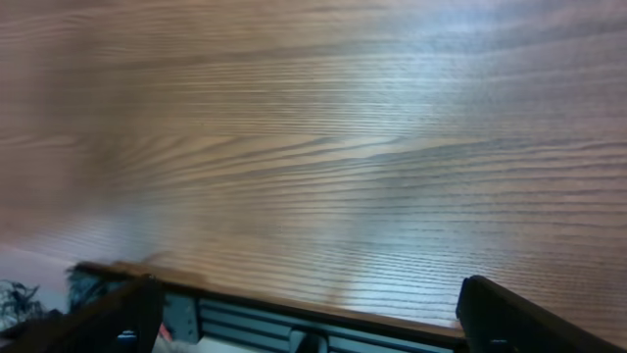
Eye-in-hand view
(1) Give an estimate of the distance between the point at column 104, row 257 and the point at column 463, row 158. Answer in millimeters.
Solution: 515 millimeters
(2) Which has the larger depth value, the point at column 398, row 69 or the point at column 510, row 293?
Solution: the point at column 398, row 69
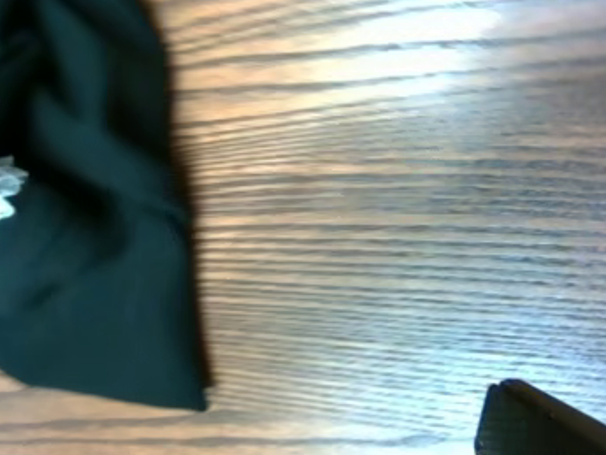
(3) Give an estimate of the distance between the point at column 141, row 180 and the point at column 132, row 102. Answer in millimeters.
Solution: 26 millimeters
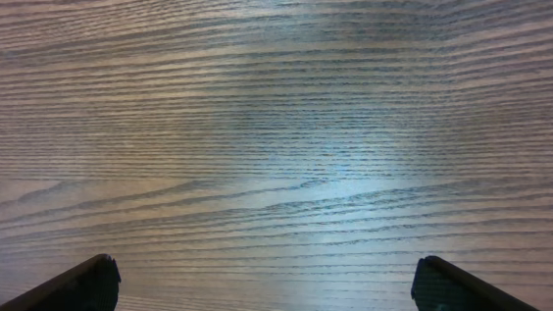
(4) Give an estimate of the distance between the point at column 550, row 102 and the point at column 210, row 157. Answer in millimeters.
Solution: 170 millimeters
